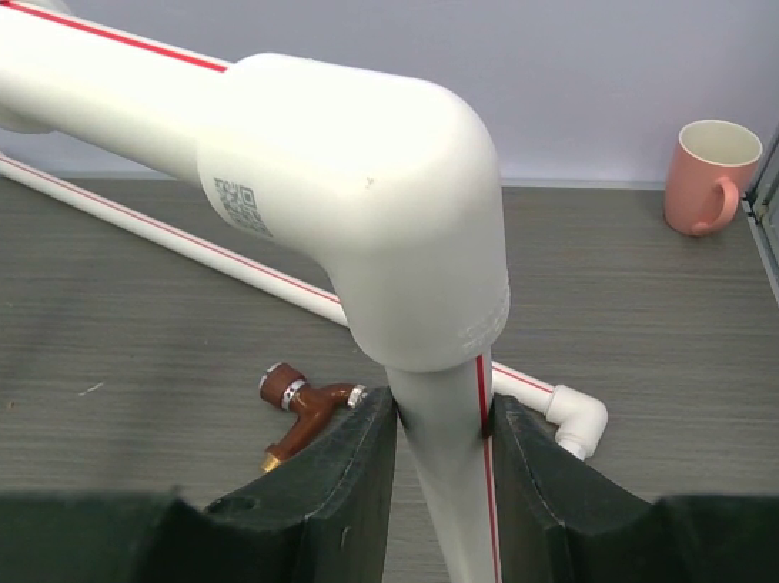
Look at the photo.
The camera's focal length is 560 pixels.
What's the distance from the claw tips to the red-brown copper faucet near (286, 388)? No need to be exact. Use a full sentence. The straight-line distance between the gripper tips and the red-brown copper faucet near (286, 388) is 366 millimeters.
